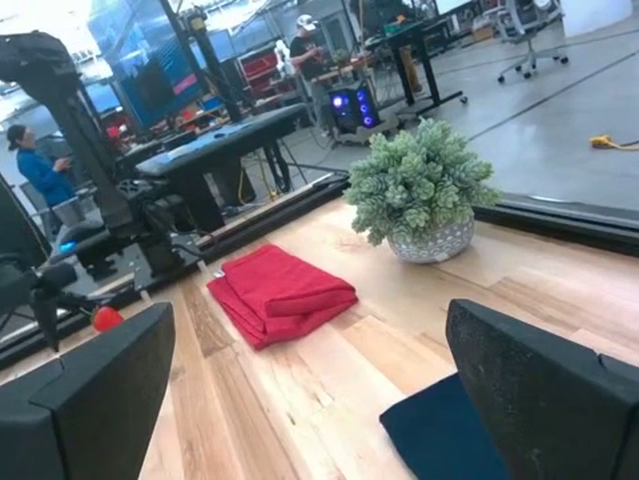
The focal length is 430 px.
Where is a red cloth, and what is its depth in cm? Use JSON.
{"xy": [276, 300], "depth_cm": 46.5}
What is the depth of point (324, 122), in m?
4.374
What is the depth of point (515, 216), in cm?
46.6
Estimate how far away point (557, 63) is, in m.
4.424
